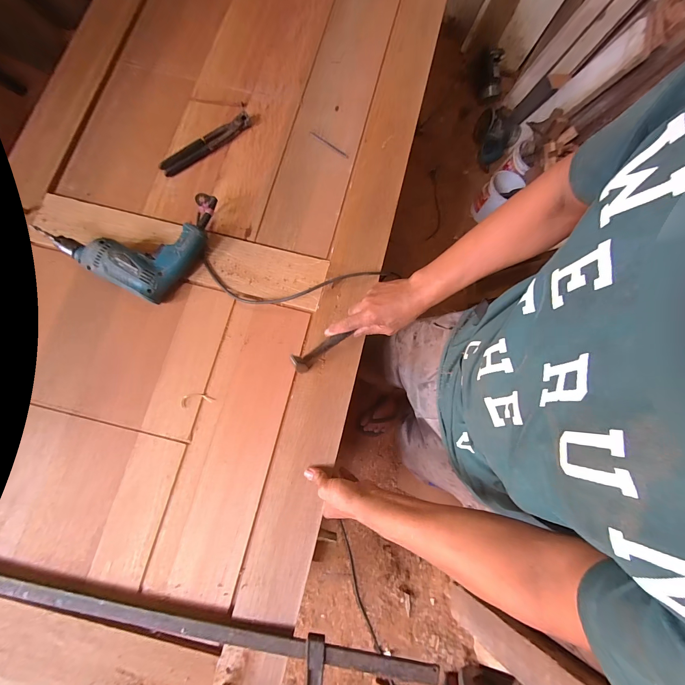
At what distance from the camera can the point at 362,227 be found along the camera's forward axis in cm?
65.9

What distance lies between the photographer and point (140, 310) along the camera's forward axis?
0.607 m

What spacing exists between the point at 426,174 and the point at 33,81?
1542 mm

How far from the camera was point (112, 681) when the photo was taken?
487 mm

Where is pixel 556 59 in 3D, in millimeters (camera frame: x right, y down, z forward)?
(1094, -1445, 1577)

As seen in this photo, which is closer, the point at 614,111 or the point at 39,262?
the point at 39,262

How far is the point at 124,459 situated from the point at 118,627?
0.257 metres

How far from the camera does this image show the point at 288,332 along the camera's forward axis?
1.997ft

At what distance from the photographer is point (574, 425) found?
9.08 inches

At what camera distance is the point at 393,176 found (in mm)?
674

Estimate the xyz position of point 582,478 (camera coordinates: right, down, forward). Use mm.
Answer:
(169, 96, 218)

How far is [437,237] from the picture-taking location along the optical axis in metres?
1.653

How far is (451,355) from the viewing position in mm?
525

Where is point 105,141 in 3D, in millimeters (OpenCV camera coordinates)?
(-537, -455, 699)

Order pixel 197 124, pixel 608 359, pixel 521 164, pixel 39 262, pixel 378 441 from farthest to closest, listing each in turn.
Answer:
pixel 521 164 → pixel 378 441 → pixel 197 124 → pixel 39 262 → pixel 608 359

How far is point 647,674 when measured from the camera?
0.206 m

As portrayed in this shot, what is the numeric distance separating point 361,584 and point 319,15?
5.940ft

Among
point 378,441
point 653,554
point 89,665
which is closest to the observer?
point 653,554

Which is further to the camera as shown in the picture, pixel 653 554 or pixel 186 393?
pixel 186 393

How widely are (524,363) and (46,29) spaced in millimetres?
1562

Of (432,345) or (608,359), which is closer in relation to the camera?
(608,359)

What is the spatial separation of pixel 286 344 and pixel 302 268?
0.159 m

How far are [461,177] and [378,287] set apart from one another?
1.481m
